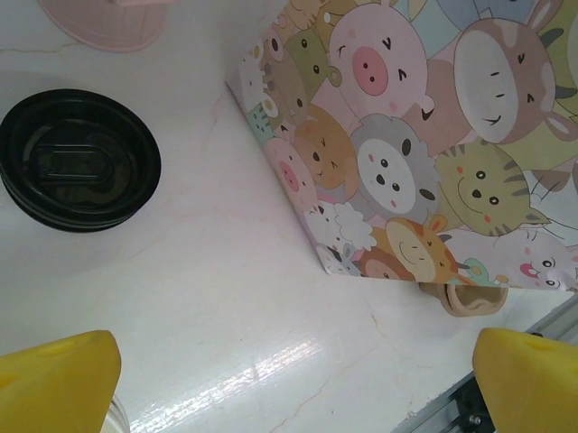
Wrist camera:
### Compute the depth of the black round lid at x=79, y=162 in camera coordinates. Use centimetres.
23.1 centimetres

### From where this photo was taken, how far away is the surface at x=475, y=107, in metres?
0.156 metres

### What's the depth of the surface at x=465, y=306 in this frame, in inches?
14.5 inches

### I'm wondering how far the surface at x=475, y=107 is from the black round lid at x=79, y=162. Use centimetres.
23.2 centimetres

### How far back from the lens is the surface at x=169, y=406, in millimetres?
270 millimetres

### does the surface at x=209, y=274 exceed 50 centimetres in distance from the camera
No

